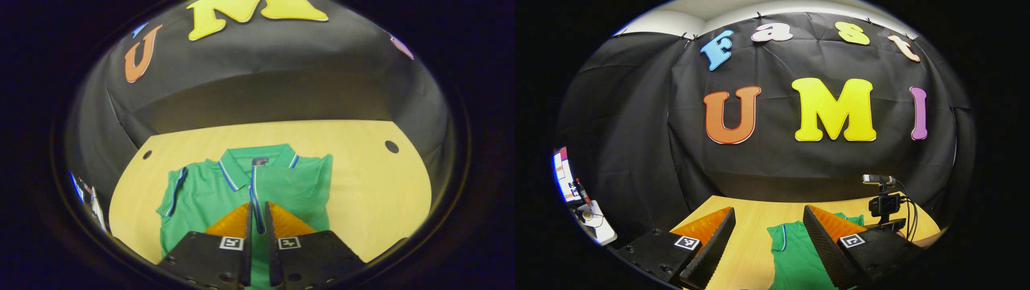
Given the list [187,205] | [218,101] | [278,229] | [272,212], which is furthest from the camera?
[218,101]

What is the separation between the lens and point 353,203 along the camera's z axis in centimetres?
15.9

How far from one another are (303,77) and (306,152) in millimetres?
196

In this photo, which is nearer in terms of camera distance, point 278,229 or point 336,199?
point 278,229

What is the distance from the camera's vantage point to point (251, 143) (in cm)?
32.8

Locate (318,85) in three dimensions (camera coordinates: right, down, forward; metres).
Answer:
(0.146, -0.172, 0.251)

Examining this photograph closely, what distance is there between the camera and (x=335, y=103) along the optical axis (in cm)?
28.8

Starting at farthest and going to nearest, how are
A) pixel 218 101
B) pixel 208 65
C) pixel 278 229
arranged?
pixel 218 101 → pixel 208 65 → pixel 278 229

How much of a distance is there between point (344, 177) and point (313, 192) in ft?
0.256

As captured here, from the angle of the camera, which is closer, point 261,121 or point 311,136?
point 311,136

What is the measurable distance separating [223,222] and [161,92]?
1.489 feet

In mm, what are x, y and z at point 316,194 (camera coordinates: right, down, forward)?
(97, 88, 188)

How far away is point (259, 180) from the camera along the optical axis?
0.224 metres

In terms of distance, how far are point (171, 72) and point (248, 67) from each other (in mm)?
236

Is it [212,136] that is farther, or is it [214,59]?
[212,136]

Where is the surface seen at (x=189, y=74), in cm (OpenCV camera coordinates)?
(-18.4, -22.7, 25.4)

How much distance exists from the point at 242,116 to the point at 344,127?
0.308 m

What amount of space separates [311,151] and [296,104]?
0.478 ft

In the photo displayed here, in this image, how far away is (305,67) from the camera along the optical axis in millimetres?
216

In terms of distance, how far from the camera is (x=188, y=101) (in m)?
0.328

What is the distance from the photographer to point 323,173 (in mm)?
207

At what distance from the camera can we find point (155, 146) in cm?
40.8

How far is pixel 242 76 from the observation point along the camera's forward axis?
0.845ft
